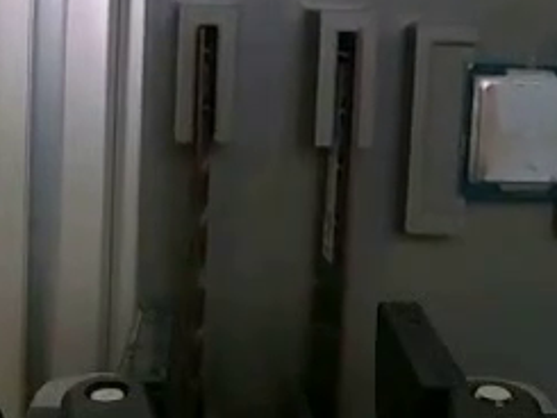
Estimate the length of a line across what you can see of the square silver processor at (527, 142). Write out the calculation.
Real span ~ 3.2 cm
Opposite edges: (525, 187), (531, 69)
Span in pixels = sqrt((531 - 525)**2 + (187 - 69)**2) = 118 px
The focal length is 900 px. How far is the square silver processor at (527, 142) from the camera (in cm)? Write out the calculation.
Distance = focal length * real span / span in pixels = 900 * 3.2 / 118 = 24.4 cm
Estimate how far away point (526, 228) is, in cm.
25.8
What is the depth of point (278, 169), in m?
0.252
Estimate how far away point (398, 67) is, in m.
0.248
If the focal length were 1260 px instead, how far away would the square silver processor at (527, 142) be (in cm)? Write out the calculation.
Distance = focal length * real span / span in pixels = 1260 * 3.2 / 118 = 34.2 cm
